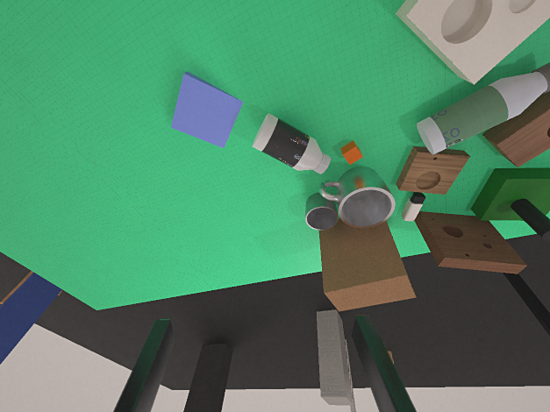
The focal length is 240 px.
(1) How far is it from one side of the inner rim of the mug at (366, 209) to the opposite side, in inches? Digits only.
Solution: 2.9
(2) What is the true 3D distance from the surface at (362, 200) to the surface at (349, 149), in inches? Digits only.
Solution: 4.4
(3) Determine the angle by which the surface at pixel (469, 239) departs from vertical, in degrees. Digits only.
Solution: 0
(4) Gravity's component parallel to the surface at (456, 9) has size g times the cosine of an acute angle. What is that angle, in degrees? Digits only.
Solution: 90
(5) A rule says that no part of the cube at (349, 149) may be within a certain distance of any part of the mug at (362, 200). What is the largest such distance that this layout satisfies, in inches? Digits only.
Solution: 0.7
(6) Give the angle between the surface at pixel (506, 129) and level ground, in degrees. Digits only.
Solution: 90
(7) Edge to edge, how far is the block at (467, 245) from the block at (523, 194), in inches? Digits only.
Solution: 0.6
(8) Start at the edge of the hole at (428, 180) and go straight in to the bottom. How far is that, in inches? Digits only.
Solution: 0.3
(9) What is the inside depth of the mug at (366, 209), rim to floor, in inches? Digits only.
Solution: 2.4
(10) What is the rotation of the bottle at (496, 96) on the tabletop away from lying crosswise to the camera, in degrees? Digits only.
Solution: 36
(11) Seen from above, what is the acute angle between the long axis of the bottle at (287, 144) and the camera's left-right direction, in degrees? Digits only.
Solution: 29
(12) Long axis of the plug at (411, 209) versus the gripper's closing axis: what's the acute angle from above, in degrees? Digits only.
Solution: 90
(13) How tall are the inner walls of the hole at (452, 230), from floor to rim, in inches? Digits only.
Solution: 0.7
